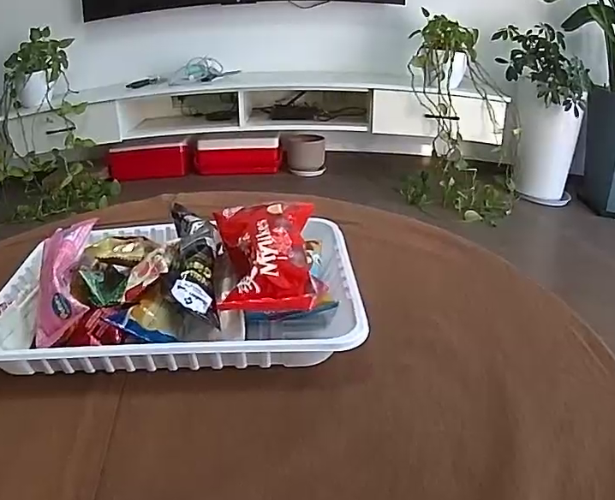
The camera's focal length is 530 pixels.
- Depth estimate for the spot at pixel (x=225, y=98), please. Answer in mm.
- 2083 millimeters
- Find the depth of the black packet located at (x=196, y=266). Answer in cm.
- 35.1 centimeters
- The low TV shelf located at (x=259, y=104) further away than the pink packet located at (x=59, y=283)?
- yes
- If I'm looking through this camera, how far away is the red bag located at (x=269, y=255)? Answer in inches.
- 13.8 inches
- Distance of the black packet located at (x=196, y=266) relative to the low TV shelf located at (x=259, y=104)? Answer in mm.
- 1821 millimeters
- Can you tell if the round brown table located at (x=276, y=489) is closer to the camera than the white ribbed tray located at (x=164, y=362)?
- yes
